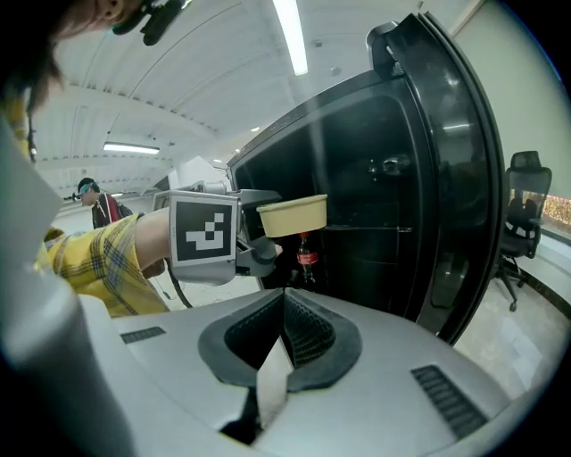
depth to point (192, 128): 209.5 centimetres
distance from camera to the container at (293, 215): 17.7 centimetres
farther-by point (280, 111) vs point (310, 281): 202.2 centimetres
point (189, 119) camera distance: 182.2 centimetres
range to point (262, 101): 198.7 centimetres
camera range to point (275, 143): 18.3 centimetres
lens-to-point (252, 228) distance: 31.4 centimetres
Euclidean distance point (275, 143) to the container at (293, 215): 11.3 centimetres
